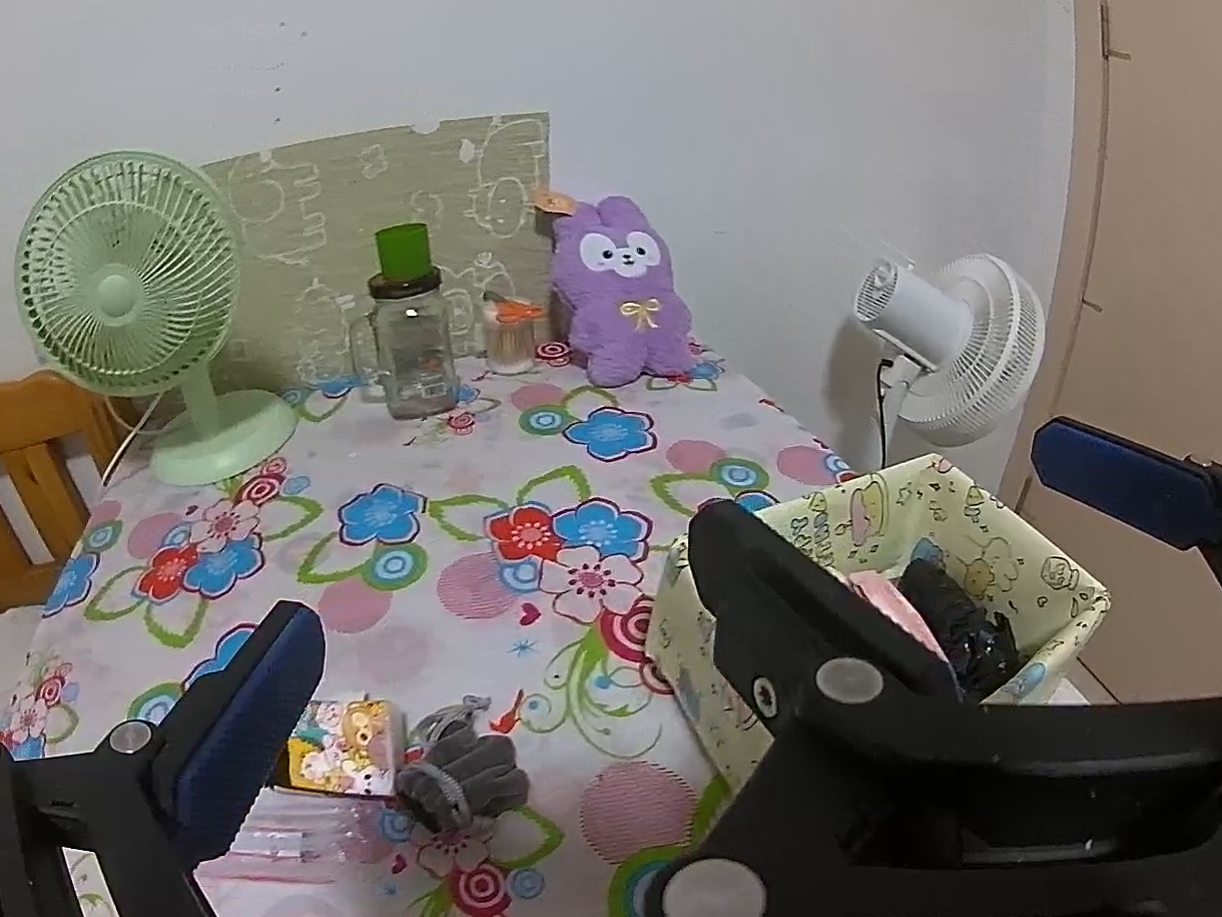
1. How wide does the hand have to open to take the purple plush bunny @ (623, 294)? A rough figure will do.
12 centimeters
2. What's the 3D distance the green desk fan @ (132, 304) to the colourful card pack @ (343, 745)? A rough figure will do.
37 centimeters
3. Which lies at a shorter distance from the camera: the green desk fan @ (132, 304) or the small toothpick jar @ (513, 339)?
The green desk fan
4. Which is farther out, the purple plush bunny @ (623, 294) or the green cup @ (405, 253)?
The purple plush bunny
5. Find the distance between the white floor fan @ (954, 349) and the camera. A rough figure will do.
73 centimeters
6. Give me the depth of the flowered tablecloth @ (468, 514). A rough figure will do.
47 centimeters
